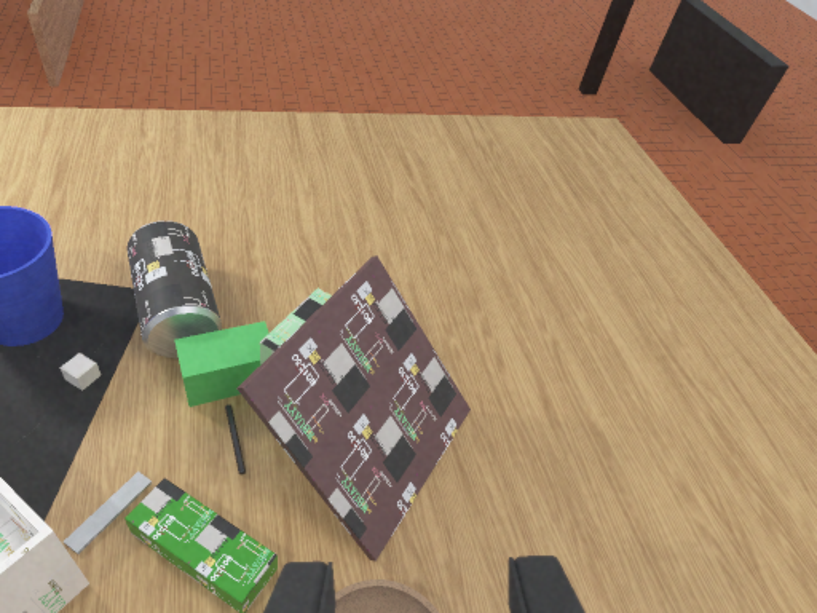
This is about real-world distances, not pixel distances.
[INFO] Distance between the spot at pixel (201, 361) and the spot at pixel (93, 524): 13.9 cm
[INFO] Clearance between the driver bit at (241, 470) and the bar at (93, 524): 6.3 cm
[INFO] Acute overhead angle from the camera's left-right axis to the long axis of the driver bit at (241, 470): 69 deg
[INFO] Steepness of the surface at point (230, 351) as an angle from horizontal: 0 deg
